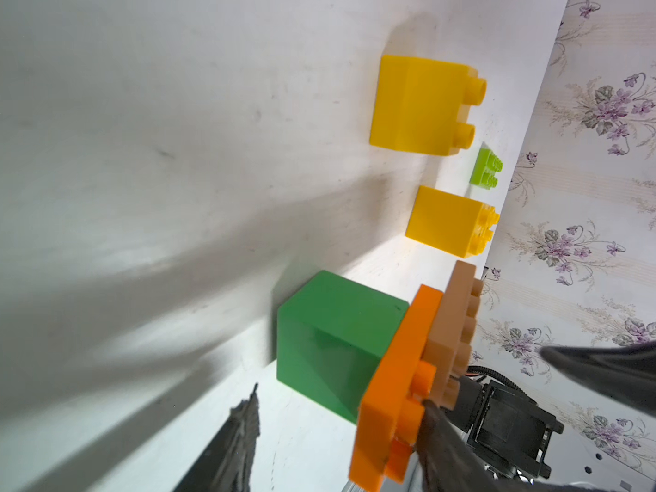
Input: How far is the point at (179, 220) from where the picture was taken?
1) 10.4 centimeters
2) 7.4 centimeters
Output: 2
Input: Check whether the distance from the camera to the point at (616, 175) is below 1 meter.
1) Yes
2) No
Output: 1
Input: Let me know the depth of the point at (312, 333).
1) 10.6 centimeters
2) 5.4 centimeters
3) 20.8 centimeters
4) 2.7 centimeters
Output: 1
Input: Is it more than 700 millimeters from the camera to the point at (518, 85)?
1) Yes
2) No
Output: 2
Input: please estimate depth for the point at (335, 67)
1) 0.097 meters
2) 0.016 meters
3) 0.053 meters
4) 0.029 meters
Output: 1
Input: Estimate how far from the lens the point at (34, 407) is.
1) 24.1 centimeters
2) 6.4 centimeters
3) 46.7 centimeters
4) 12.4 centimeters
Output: 2
